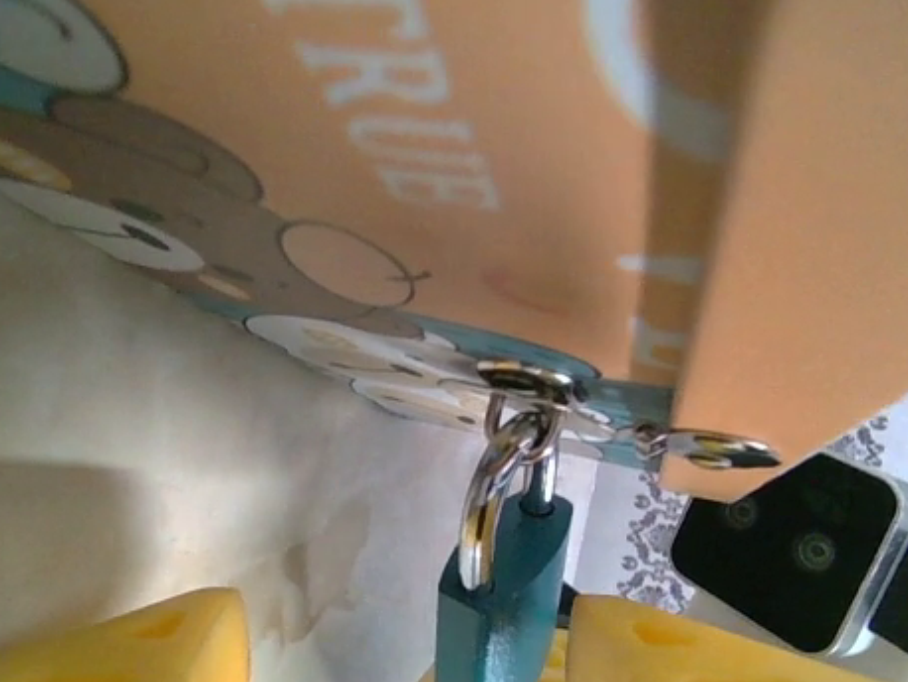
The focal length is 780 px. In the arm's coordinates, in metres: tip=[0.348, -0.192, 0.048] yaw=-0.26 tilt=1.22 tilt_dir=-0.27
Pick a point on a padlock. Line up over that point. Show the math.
Padlock: at (504, 605)
Going straight down, the gripper lands at: (407, 632)
Error right in the image: about 0.005 m
Error up in the image: about 0.003 m
Image right, in the arm's axes = (cos(yaw), sin(yaw)) = (cos(-0.26), sin(-0.26)) = (0.966, -0.257)
Image up, in the arm's axes = (-sin(yaw), cos(yaw)) = (0.257, 0.966)
Move = error right * image right + error up * image up = 0.005 * (0.966, -0.257) + 0.003 * (0.257, 0.966) = (0.006, 0.002) m
New position = tip + move = (0.348, -0.192) + (0.006, 0.002) = (0.354, -0.190) m
Distance to move = sqrt(0.006^2 + 0.002^2) = 0.006 m
Lined up to begin with (within 0.02 m)? 0.006 < 0.02, so yes
